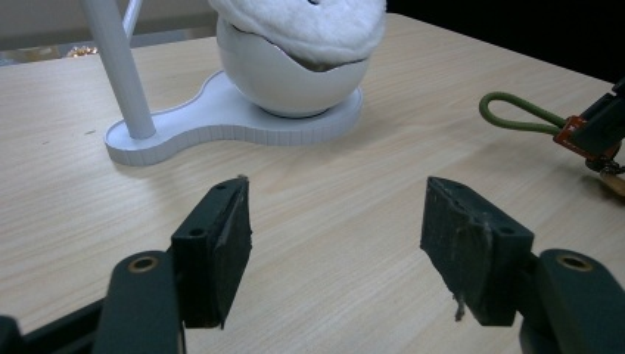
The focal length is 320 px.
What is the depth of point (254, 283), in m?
0.177
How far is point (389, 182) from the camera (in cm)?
25.2
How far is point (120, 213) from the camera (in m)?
0.210
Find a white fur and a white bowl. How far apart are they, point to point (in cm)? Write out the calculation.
White fur: pixel (329, 33), depth ≈ 23.4 cm
White bowl: pixel (294, 90), depth ≈ 24.6 cm
Offset across the image ≈ 4.7 cm
Depth offset = 24.6 - 23.4 = 1.2 cm
Distance = √(offset across the image² + depth offset²) = √(4.7² + 1.2²) = 4.9 cm
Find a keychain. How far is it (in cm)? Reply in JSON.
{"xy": [588, 133], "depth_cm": 23.8}
